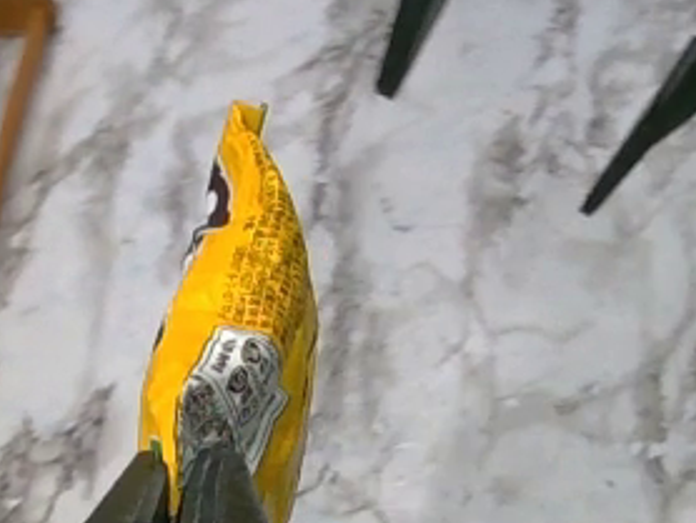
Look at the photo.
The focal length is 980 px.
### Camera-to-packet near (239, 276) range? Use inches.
About 6.7 in.

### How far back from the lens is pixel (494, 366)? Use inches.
About 22.1 in.

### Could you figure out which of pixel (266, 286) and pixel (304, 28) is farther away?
Pixel (304, 28).

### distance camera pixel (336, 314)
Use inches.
About 23.2 in.

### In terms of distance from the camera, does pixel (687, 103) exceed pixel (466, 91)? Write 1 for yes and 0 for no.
0

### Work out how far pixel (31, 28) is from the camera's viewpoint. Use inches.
About 28.1 in.

